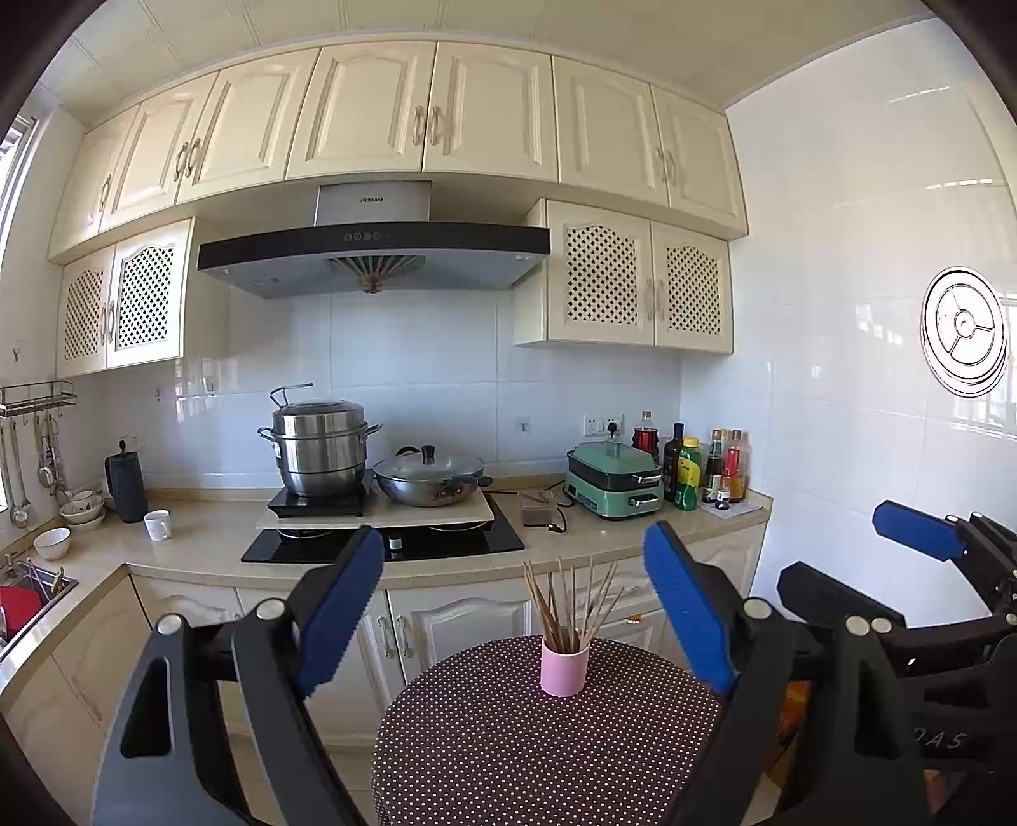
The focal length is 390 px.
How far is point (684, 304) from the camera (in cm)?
120.9
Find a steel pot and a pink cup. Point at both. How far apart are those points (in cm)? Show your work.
Steel pot: pixel (421, 477), depth ≈ 99.8 cm
Pink cup: pixel (563, 672), depth ≈ 55.2 cm
Difference in the image plane ≈ 42.1 cm
Depth difference = 99.8 - 55.2 = 44.6 cm
Distance = √(difference in the image plane² + depth difference²) = √(42.1² + 44.6²) = 61.3 cm
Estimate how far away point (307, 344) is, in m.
1.22
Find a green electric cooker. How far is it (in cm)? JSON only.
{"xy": [616, 480], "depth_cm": 110.6}
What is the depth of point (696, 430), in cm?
152.3
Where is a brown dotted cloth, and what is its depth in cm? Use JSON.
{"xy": [471, 746], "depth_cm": 44.9}
